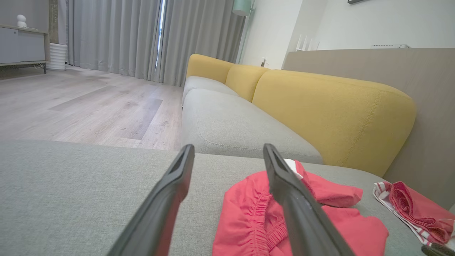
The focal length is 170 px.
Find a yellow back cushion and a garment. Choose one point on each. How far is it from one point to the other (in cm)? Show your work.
Yellow back cushion: pixel (351, 115), depth ~ 70.3 cm
Garment: pixel (417, 207), depth ~ 33.8 cm
Gap in the image plane ~ 26.1 cm
Depth gap = 70.3 - 33.8 = 36.5 cm
Total distance = sqrt(gap in the image plane**2 + depth gap**2) = sqrt(26.1**2 + 36.5**2) = 44.9 cm
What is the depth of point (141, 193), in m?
0.244
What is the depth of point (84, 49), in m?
2.803
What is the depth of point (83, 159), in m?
0.291
